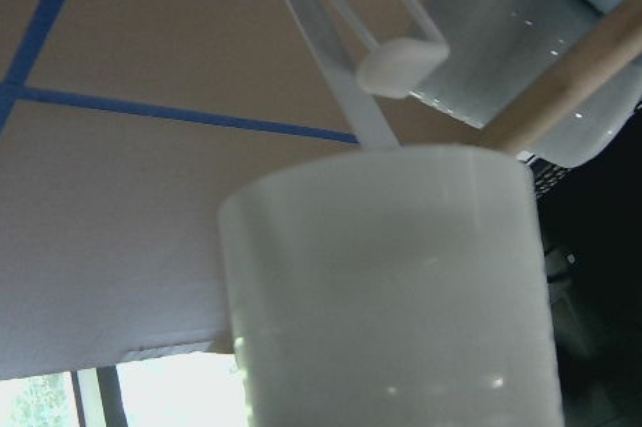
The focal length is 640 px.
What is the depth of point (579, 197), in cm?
65.1
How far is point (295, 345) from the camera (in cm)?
10.3
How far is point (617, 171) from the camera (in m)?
0.614
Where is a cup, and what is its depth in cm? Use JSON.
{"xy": [386, 283], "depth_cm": 10.1}
